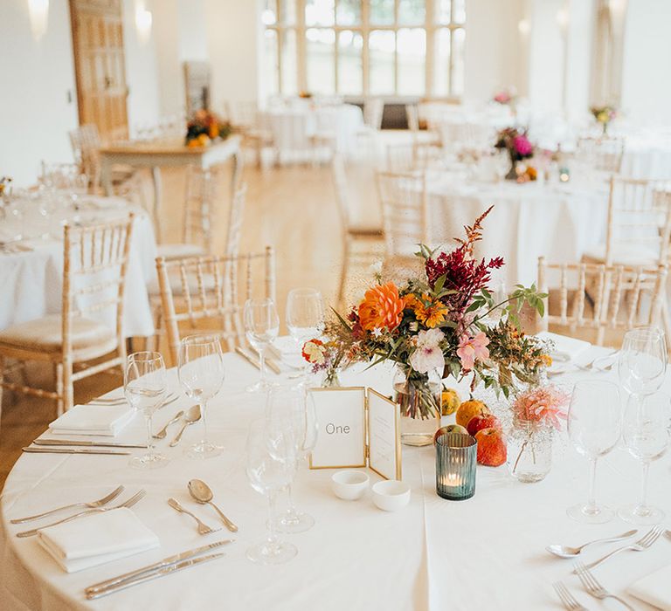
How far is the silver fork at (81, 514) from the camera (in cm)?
159.0
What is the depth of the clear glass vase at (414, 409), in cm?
181.4
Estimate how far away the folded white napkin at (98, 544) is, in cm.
144.2
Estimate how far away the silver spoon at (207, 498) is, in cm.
162.4
